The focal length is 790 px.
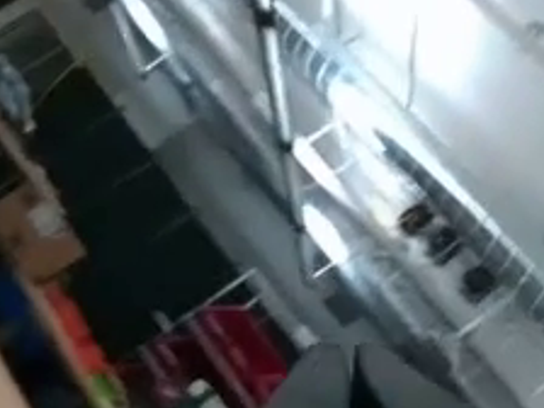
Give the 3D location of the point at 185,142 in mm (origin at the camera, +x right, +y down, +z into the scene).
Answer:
(-614, -437, 5673)

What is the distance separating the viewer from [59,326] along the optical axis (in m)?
3.163

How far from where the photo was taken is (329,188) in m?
5.305

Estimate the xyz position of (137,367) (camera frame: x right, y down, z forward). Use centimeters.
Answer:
(-74.2, 90.6, 431.3)

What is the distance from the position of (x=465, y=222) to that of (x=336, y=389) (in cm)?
450.4

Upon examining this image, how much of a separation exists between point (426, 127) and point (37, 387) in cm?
242.1

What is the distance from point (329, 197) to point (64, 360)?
9.130 ft

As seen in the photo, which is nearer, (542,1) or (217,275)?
(542,1)

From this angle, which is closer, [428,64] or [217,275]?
[428,64]

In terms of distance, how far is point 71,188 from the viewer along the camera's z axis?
4.631 meters

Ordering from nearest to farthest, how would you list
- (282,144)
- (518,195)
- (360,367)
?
(360,367), (518,195), (282,144)

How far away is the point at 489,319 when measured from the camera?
15.320 feet

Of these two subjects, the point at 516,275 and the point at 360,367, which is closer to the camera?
the point at 360,367

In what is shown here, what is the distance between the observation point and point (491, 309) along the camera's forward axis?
464.2 cm

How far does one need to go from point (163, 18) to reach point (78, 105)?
3.970 feet

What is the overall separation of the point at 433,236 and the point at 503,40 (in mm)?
1636

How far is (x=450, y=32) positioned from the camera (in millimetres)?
3826

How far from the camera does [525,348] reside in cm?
459.4

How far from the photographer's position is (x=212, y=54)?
18.301 ft

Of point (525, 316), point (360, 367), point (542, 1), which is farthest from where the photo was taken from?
point (525, 316)

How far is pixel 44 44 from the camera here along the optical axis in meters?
4.996

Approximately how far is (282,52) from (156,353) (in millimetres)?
1923

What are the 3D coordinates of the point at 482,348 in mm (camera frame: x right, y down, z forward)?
(1275, 879, 4710)
